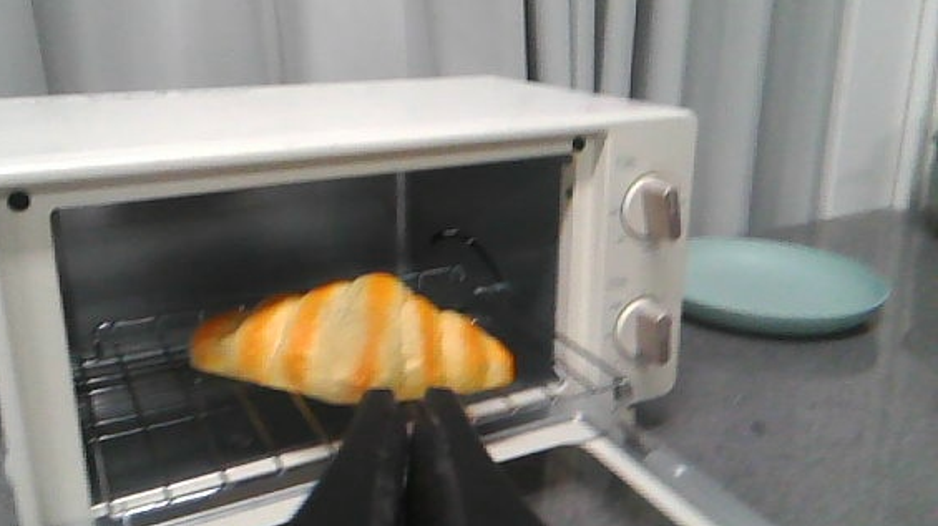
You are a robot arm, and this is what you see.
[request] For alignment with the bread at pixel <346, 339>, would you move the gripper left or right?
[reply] Left.
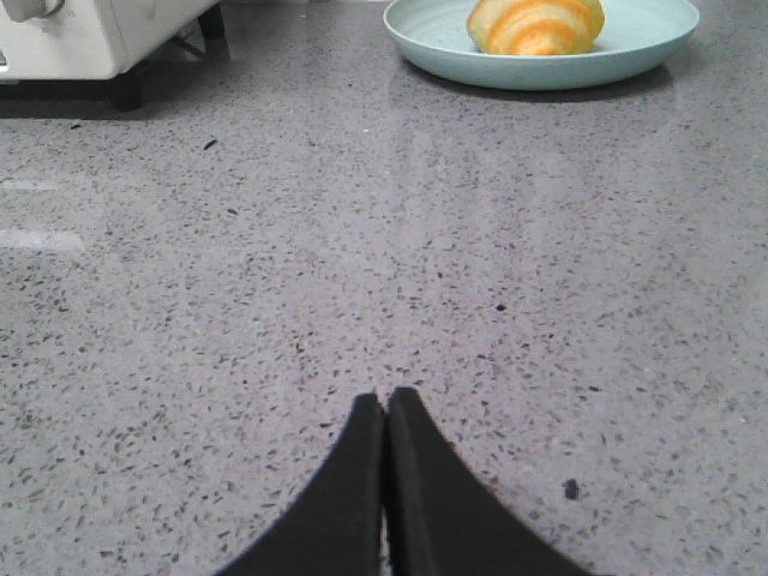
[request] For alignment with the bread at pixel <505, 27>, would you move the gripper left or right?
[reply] Right.
